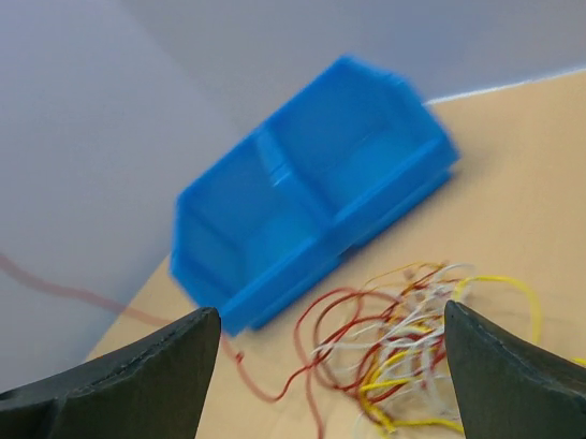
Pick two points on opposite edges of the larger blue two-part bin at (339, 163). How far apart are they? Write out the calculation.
Physical span: about 29.9 cm
Edges: (183, 287), (419, 98)
Span in pixels = sqrt((419 - 183)^2 + (287 - 98)^2) = 302 px
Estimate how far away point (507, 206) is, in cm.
37.3
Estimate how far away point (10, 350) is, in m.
0.69
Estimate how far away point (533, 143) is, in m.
0.41
